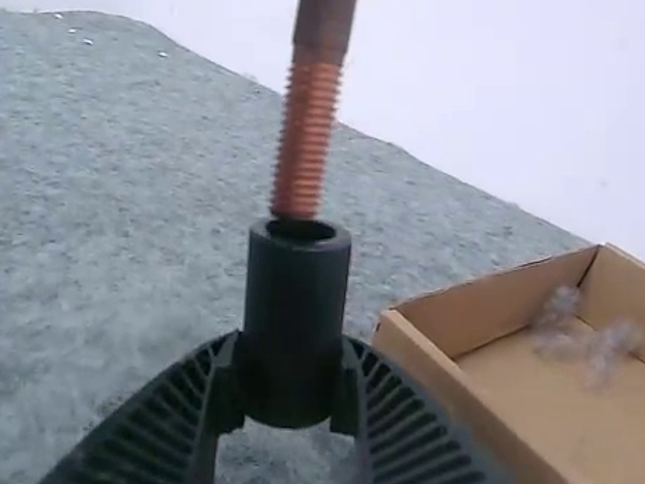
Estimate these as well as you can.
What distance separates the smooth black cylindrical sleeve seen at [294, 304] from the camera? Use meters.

Approx. 0.112 m.

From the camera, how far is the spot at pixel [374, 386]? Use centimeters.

Approx. 11.2 cm.

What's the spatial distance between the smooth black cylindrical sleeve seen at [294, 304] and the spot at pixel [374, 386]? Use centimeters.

Approx. 2.0 cm.

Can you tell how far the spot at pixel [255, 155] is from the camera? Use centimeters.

Approx. 40.9 cm.

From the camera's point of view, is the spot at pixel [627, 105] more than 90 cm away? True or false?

False.

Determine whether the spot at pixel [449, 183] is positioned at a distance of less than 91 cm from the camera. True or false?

True.

